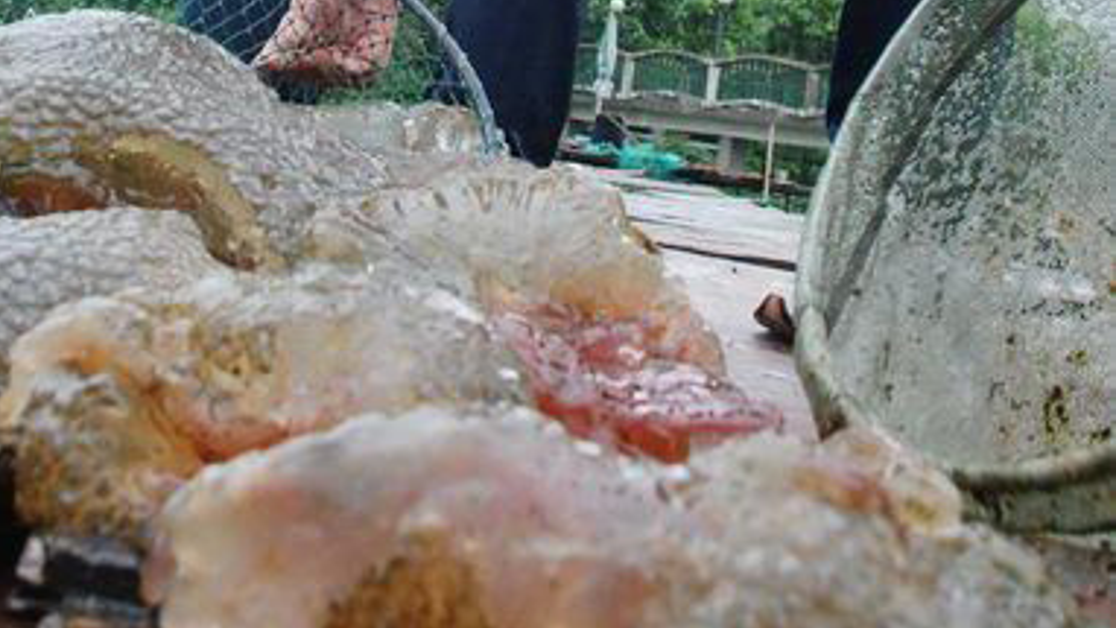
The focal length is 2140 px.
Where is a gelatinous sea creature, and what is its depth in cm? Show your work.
Position in the image: (223, 381)
Opposite edges: (1, 433), (480, 316)
Size in pixels = √((480 - 1)² + (433 - 316)²) = 493 px
Physical size ≈ 18.3 cm
Distance = focal length · physical size / size in pixels = 2140 · 18.3 / 493 = 79.4 cm
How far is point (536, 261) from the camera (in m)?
0.91
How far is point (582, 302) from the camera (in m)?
0.91
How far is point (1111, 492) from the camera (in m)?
0.83
